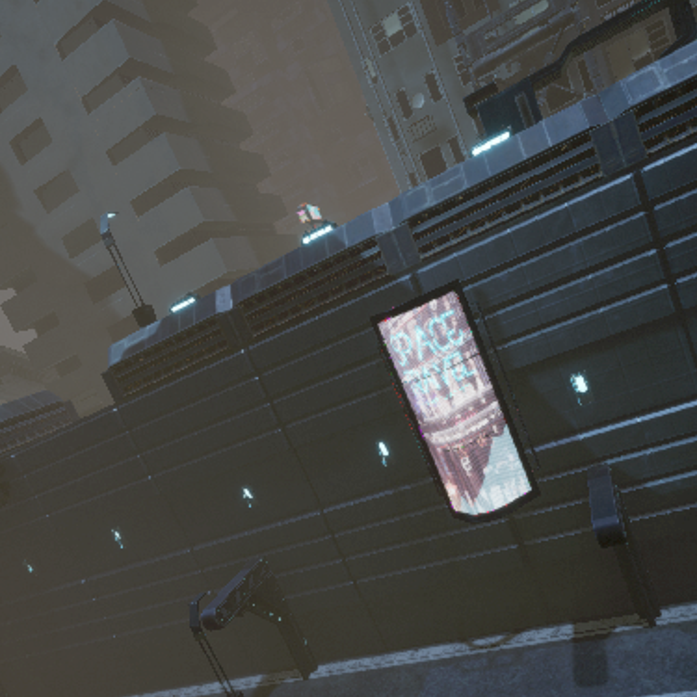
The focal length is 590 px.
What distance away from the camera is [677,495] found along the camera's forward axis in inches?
628

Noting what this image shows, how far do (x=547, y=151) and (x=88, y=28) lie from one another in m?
30.1

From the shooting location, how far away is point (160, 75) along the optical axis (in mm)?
37931

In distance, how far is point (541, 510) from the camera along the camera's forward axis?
17307mm

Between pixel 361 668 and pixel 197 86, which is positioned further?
pixel 197 86

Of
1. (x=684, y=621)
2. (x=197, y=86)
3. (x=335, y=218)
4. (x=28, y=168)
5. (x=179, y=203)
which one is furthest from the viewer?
(x=335, y=218)

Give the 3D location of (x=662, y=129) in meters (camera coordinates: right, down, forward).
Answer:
(7.49, -5.06, 15.14)

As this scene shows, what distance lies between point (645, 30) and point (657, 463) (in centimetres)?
1987

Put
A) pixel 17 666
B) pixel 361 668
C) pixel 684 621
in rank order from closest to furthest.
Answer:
1. pixel 684 621
2. pixel 361 668
3. pixel 17 666

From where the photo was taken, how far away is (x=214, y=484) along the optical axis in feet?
69.6

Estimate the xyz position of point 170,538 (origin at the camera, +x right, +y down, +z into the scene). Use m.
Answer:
(-6.98, 7.48, 22.40)

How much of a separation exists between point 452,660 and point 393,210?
14.3 meters

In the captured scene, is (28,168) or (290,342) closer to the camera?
(290,342)

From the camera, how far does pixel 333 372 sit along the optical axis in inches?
738

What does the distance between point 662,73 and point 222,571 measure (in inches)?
800

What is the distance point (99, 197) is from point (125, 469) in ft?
68.7

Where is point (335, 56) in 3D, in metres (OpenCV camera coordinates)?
(-1.23, -27.81, 63.62)

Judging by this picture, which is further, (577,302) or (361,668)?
(361,668)

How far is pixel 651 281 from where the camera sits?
15.4 metres

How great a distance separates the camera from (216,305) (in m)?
20.3

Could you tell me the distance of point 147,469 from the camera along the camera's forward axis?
71.9ft

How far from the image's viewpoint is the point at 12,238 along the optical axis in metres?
39.8

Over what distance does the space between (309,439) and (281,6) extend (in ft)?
190
